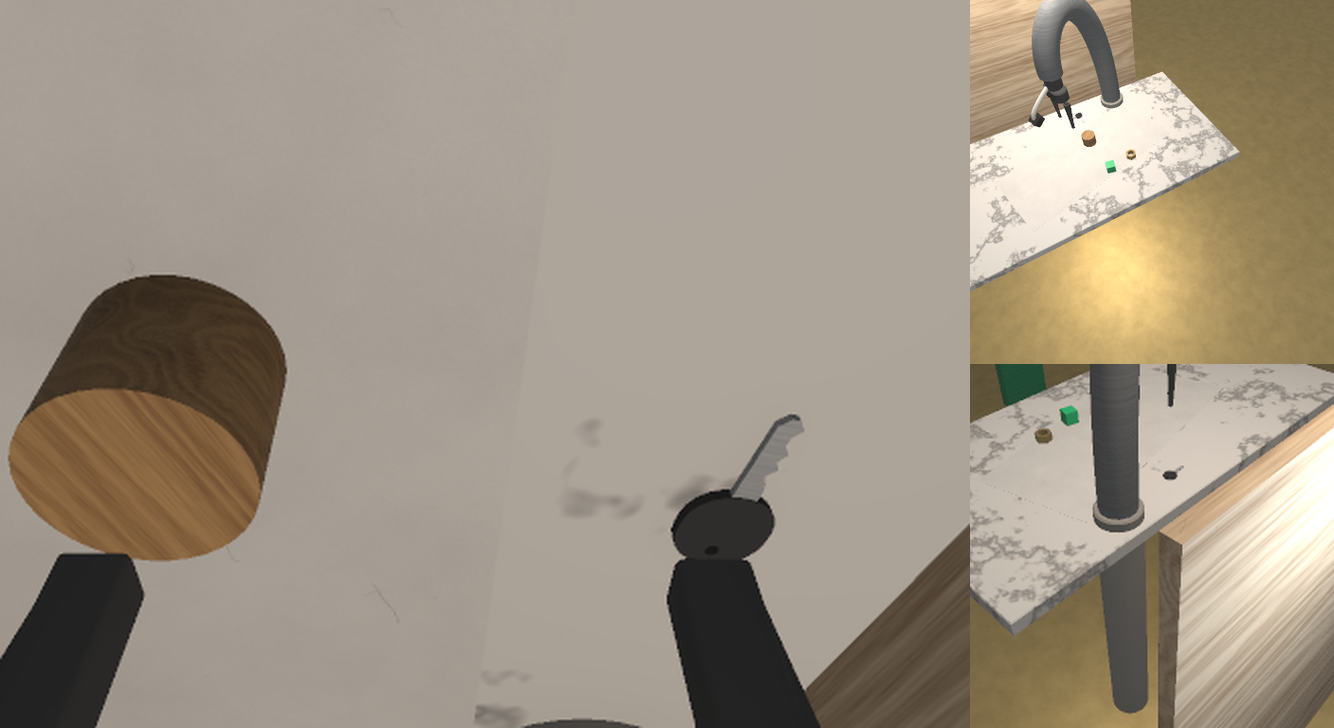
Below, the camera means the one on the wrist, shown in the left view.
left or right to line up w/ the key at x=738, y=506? Right.
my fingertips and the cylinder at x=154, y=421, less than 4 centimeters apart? No.
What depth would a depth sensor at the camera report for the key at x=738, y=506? ~22.2 centimeters.
